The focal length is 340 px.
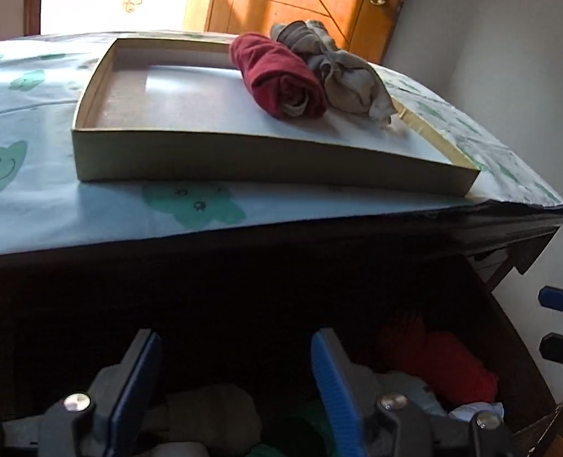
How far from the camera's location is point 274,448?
18.3 cm

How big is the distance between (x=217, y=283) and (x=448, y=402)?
0.265 m

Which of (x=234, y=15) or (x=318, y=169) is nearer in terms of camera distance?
(x=318, y=169)

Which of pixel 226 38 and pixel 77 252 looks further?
pixel 226 38

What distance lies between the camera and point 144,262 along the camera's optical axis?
0.453 feet

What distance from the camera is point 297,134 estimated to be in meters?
0.257

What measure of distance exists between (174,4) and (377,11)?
2.380 m

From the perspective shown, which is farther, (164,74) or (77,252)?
(164,74)

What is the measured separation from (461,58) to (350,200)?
1.010 meters

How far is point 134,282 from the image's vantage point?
0.470ft

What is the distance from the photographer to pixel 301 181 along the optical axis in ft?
0.670

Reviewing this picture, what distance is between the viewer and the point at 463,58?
0.867 meters

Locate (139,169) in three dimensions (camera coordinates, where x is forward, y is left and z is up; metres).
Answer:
(0.162, 0.073, 0.032)

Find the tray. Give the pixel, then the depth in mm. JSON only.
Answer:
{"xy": [272, 162], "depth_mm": 188}

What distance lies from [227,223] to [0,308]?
0.121m

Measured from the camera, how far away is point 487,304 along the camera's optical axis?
31.5 cm

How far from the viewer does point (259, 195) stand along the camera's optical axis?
0.597ft

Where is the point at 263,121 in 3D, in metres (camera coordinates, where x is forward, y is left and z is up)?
(0.261, 0.013, 0.085)
